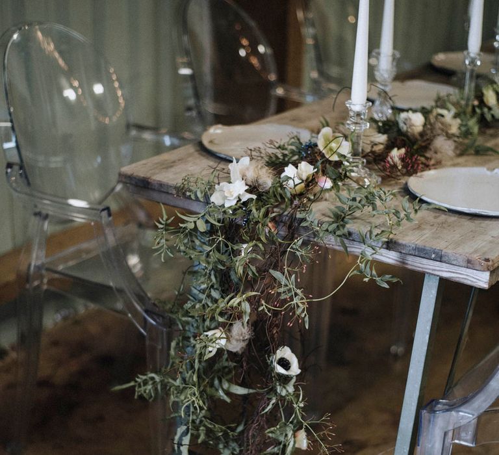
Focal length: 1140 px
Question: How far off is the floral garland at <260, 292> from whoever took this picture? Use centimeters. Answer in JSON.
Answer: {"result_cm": 242.2}

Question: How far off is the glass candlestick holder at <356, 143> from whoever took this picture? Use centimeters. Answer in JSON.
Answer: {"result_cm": 259.8}

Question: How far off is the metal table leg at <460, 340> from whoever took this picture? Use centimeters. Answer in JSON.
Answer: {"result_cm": 278.5}

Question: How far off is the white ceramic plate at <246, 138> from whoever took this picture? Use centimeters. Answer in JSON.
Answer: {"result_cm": 286.9}

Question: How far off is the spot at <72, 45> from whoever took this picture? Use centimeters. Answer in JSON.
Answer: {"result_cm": 313.3}

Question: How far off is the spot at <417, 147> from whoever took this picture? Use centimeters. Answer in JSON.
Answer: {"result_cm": 275.6}

